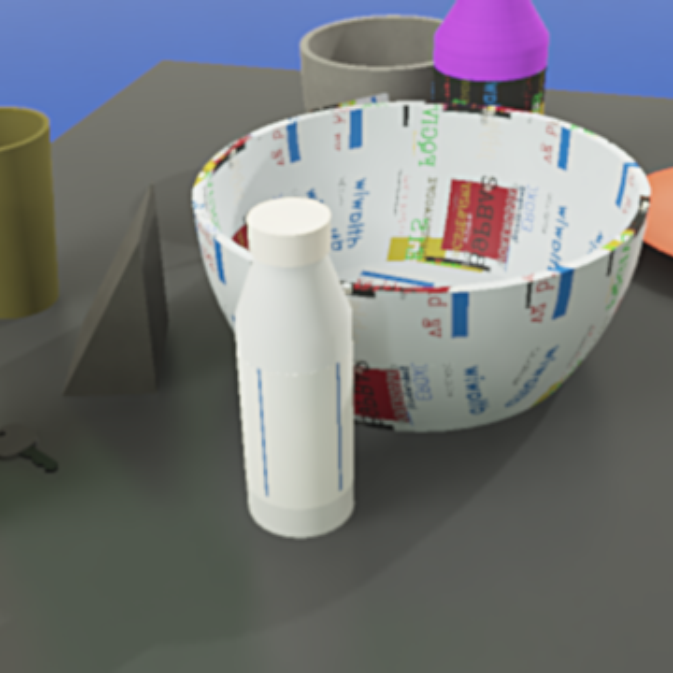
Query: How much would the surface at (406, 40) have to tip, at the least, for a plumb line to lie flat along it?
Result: 1 deg
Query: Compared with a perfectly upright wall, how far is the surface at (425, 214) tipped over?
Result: 22 deg
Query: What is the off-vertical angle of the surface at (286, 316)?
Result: 19 deg
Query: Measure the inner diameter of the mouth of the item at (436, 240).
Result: 8 inches
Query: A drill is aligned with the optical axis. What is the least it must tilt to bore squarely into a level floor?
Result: 58 deg
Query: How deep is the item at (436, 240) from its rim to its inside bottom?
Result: 3 inches
